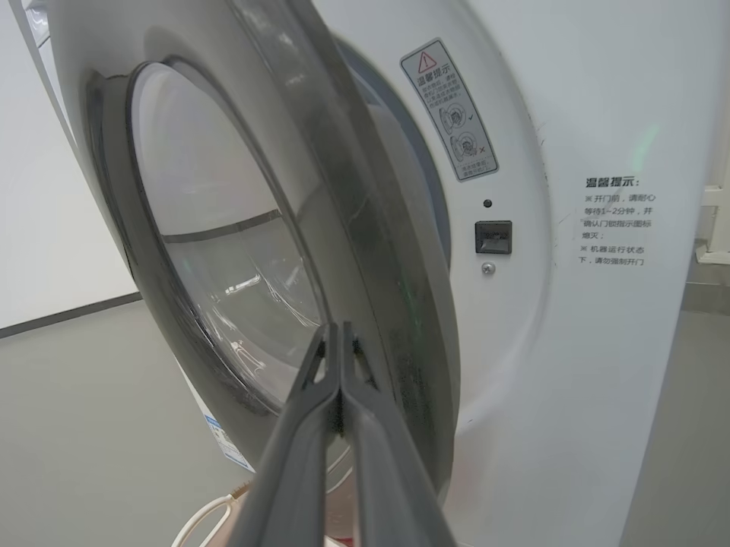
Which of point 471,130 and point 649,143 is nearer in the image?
point 649,143

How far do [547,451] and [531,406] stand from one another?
45 mm

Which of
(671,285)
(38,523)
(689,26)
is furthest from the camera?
(38,523)

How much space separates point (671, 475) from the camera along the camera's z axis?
553 mm

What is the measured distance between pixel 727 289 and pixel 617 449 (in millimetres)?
960

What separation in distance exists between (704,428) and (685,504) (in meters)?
0.164

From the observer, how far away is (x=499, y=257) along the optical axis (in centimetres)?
27.3

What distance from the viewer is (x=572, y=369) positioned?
0.855 feet

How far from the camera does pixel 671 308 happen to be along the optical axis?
214mm

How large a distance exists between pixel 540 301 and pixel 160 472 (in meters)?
0.844

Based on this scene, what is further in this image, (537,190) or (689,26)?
(537,190)

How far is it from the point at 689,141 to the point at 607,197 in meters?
0.039

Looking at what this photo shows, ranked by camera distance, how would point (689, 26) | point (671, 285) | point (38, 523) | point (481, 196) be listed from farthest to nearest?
point (38, 523)
point (481, 196)
point (671, 285)
point (689, 26)

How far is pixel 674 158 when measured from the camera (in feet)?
0.618

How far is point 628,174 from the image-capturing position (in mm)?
200

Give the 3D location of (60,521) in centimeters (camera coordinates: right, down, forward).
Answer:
(-62.3, 50.8, 64.6)

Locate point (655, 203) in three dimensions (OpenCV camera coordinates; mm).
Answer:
(144, -35, 199)

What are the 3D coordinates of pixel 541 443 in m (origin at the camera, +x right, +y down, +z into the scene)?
(0.141, 0.136, 0.300)

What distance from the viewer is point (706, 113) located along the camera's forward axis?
6.93 inches

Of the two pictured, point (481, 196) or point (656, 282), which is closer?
point (656, 282)

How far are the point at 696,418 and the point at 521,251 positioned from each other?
0.637 meters

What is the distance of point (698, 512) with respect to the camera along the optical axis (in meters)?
0.499

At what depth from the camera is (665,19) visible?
171 millimetres
